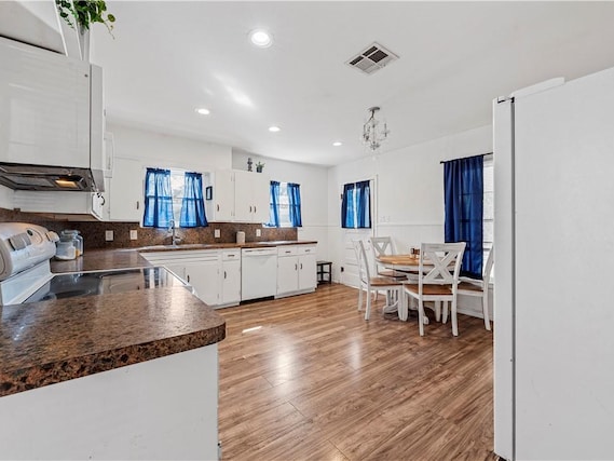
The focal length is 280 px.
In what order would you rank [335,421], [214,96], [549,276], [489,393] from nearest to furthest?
[549,276], [335,421], [489,393], [214,96]

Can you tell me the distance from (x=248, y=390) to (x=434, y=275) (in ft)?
7.49

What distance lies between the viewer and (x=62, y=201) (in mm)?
1622

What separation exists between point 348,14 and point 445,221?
120 inches

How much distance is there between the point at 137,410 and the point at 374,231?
477 cm

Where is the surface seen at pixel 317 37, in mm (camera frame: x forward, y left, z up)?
(1892, -68, 1300)

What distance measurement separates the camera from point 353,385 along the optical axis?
2036mm

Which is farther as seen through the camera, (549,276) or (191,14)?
(191,14)

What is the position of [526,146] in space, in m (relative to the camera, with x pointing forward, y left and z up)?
(1.25, -0.93, 0.36)

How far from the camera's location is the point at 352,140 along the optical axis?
4183 millimetres

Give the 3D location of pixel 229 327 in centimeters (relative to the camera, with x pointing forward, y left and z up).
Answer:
(308, 87, -108)

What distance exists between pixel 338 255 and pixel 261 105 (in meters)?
3.64

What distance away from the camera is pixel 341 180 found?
576cm

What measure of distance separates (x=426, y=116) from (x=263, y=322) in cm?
309

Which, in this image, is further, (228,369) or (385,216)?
(385,216)

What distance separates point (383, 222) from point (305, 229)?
1610mm

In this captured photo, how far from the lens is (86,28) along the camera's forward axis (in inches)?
45.3

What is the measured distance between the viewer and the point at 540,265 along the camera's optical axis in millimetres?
1217

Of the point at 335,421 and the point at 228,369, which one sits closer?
the point at 335,421

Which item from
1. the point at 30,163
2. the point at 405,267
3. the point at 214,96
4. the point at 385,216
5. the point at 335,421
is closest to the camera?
the point at 30,163

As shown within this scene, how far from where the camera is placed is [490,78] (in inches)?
97.8

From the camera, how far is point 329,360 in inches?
95.3

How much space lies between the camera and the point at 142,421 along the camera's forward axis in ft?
1.91
